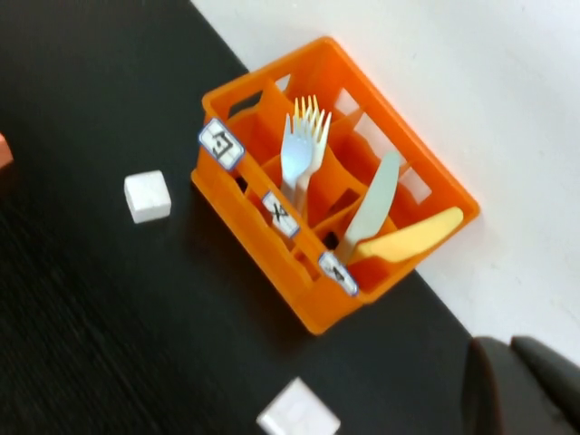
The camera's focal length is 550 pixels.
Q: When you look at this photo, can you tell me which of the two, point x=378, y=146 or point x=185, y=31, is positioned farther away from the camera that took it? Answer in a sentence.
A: Point x=185, y=31 is the farther one.
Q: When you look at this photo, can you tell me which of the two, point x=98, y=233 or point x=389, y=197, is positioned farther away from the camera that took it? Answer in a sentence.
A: Point x=98, y=233 is the farther one.
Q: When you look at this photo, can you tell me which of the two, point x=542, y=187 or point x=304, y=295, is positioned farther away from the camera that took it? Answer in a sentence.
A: Point x=304, y=295 is the farther one.
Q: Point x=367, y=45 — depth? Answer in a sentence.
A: Its depth is about 45.8 centimetres.
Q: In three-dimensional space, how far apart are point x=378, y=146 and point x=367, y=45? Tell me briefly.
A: ~9.0 centimetres
